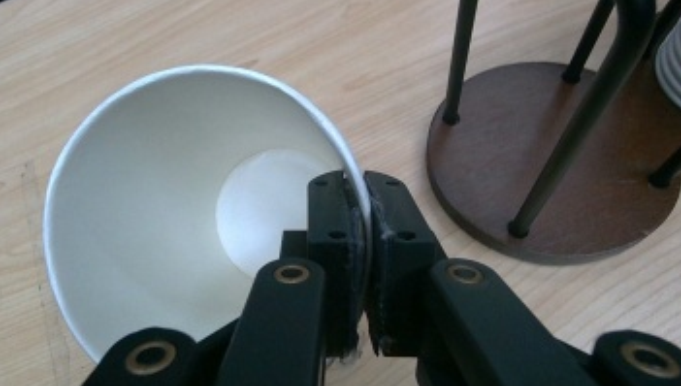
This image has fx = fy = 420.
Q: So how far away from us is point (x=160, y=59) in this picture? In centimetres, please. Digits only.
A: 28
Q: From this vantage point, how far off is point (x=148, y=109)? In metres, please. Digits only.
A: 0.12
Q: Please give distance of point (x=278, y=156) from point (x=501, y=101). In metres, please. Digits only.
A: 0.12
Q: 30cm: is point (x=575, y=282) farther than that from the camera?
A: No.
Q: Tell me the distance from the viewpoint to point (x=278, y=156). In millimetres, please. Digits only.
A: 174
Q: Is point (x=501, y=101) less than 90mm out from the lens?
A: No.
